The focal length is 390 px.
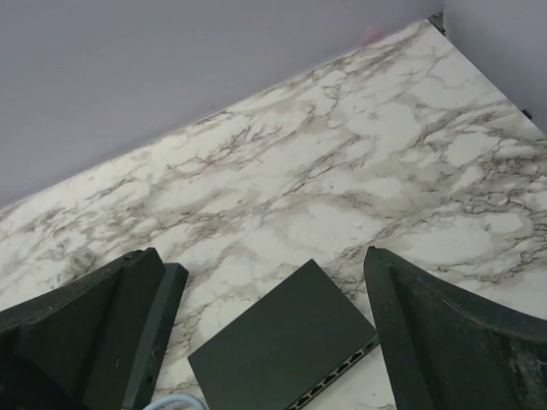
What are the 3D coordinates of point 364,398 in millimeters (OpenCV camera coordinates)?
(76, 163, 320)

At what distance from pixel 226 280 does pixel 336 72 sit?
1.206 feet

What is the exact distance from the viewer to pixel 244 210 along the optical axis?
0.499 metres

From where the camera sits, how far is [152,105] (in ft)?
2.107

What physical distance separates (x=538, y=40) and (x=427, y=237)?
0.239 metres

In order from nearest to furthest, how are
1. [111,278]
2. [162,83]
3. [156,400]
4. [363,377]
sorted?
[111,278], [363,377], [156,400], [162,83]

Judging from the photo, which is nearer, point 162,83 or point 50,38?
point 50,38

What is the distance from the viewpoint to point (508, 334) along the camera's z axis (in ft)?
0.218

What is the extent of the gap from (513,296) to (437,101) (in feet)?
0.871

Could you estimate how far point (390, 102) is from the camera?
519 millimetres

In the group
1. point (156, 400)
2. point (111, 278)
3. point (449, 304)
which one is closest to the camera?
point (449, 304)

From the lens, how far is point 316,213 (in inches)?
17.88

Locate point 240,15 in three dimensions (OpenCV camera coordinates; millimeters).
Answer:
(-48, -275, 559)

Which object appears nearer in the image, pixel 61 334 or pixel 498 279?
pixel 61 334

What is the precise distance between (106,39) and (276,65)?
0.257m

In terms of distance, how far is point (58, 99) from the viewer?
1.983ft

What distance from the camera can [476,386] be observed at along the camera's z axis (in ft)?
0.230

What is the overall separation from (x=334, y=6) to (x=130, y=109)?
1.187 ft

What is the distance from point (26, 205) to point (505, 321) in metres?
0.819

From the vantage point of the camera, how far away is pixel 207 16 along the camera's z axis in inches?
21.71

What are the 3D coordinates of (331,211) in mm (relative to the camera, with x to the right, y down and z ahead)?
(67, 8, 447)

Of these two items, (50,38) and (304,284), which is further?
(50,38)

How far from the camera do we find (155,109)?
648mm
